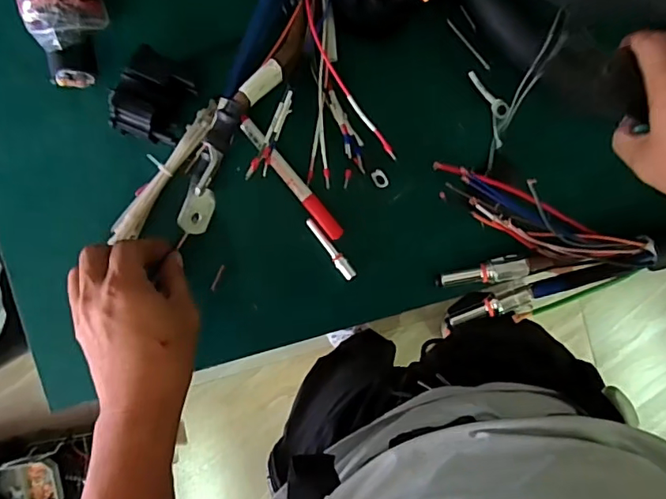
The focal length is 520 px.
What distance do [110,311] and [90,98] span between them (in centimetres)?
17.5

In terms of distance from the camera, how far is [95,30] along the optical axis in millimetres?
374

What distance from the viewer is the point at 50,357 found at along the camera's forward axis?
16.08 inches

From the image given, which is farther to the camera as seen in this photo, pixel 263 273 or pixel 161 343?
pixel 263 273

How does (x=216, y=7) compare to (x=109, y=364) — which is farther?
(x=216, y=7)

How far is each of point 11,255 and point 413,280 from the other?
0.31 meters

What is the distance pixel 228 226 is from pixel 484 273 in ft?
0.67

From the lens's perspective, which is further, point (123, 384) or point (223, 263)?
point (223, 263)

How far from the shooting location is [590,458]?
281 mm

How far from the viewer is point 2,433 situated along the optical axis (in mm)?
1305

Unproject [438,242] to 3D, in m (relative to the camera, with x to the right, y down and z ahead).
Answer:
(0.086, -0.005, 0.423)

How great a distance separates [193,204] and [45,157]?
0.411ft

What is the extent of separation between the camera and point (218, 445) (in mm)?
1247

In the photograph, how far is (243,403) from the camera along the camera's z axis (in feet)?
4.15

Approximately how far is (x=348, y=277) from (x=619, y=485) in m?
0.22

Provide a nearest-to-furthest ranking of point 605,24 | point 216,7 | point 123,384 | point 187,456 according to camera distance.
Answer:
point 123,384 < point 605,24 < point 216,7 < point 187,456

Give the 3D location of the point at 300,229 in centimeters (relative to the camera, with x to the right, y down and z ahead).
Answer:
(-2.6, -1.6, 41.1)

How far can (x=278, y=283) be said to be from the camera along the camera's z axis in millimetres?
416

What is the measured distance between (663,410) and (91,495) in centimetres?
155.2

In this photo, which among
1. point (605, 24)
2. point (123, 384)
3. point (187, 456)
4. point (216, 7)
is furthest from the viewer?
point (187, 456)

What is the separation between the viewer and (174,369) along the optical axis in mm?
340

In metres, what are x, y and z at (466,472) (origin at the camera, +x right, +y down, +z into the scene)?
(0.072, 0.121, 0.284)

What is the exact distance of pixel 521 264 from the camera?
0.41 meters
